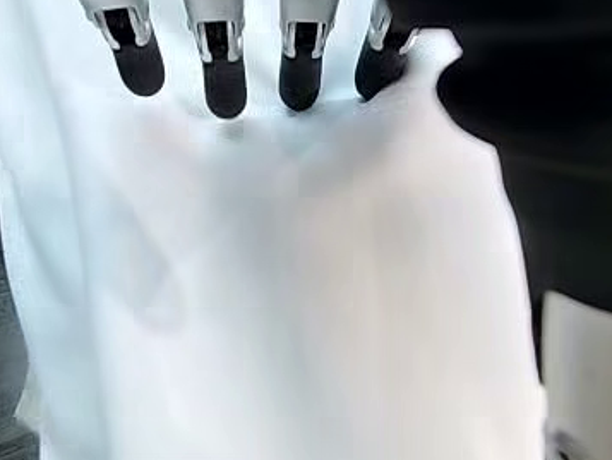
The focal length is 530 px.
Input: Depth of point column 194, row 217 minus depth of point column 534, row 234? Use inches.
Output: 3.6
Input: Can you measure point column 381, row 45 to point column 234, row 222? Use inches.
Output: 2.6
Input: Does point column 547, row 445 fall at a range of less than 8 inches from the camera? Answer yes or no.
Output: Yes.
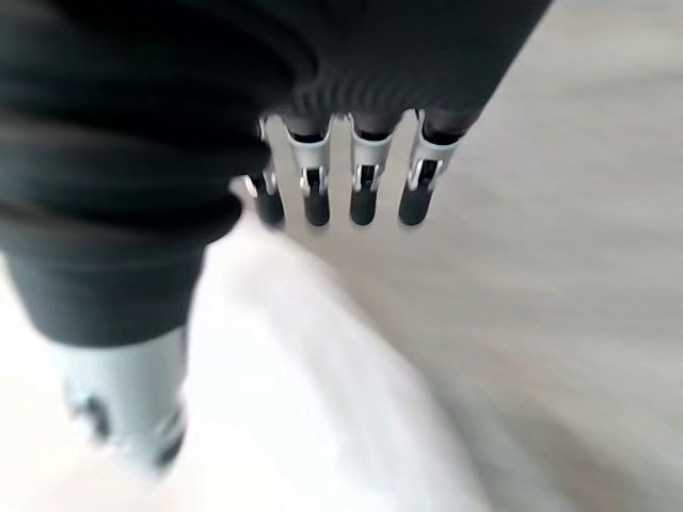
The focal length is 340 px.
Input: Depth of point column 159, row 365 minus depth of point column 157, row 269? Use inches.
Output: 0.8
Input: Can you measure point column 157, row 269 to point column 279, row 413? Use inches.
Output: 11.0
Input: Does point column 223, row 117 fall at a range of less than 0.9 inches from the camera? Answer yes or no.
Output: No.
